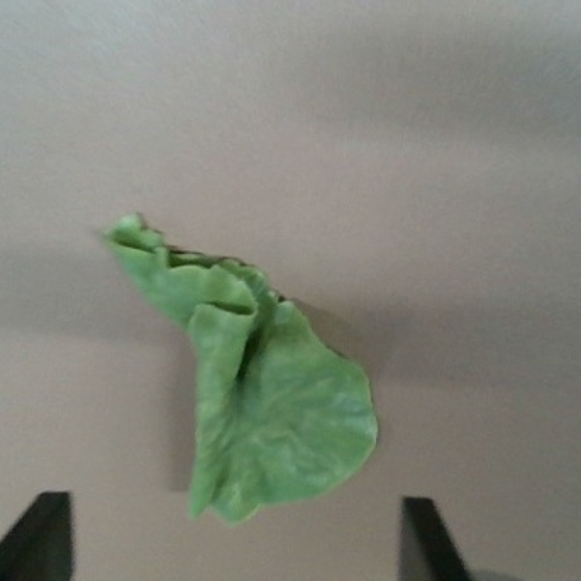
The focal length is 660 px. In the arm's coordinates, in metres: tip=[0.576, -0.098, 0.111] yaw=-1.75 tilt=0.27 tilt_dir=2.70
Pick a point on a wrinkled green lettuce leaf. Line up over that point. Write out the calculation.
Wrinkled green lettuce leaf: pixel (285, 410)
Going straight down, the gripper lands at: (270, 353)
Gap right in the image ≈ 0.005 m
Gap up in the image ≈ -0.029 m
Image right, in the arm's axes = (cos(yaw), sin(yaw)) = (cos(-1.75), sin(-1.75)) = (-0.178, -0.984)
Image up, in the arm's axes = (-sin(yaw), cos(yaw)) = (0.984, -0.178)
Move = gap right × image right + gap up × image up = 0.005 × (-0.178, -0.984) + (-0.029) × (0.984, -0.178) = (-0.029, 0.000) m
New position = tip + move = (0.576, -0.098) + (-0.029, 0.000) = (0.547, -0.098) m
Distance to move = √((-0.029)² + 0.000²) = 0.029 m
Lined up to begin with (within 0.02 m)? 0.029 ≥ 0.02, so no
